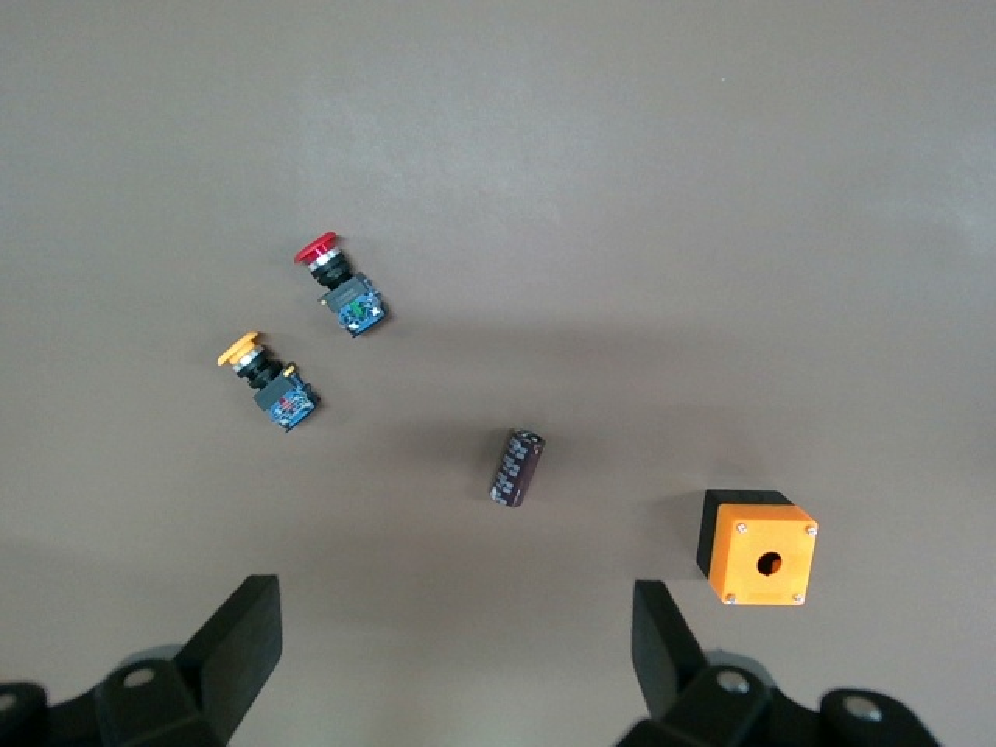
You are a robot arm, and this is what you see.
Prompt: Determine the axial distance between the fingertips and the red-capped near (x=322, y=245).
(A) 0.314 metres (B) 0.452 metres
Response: A

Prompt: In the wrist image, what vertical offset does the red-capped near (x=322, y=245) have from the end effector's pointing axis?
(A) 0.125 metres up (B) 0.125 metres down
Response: A

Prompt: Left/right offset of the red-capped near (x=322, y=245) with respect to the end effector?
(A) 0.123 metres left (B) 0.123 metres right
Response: A

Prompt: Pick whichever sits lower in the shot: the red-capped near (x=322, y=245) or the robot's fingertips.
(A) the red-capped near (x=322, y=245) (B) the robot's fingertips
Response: B

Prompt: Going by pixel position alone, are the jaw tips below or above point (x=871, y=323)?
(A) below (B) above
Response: A

